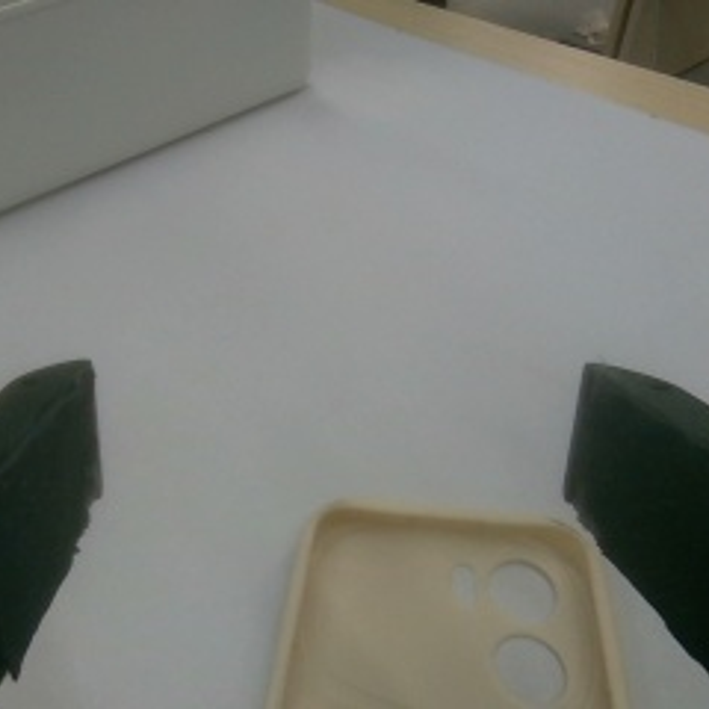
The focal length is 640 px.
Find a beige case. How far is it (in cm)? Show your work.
Pixel: (447, 612)
Edge pixels: (288, 605), (607, 605)
Apparent size = 607 - 288 = 319 px
True size ~ 8.3 cm
Distance from the camera = focal length * true size / apparent size = 640 * 8.3 / 319 = 16.7 cm
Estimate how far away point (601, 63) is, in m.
0.45
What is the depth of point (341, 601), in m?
0.18
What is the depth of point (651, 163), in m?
0.32
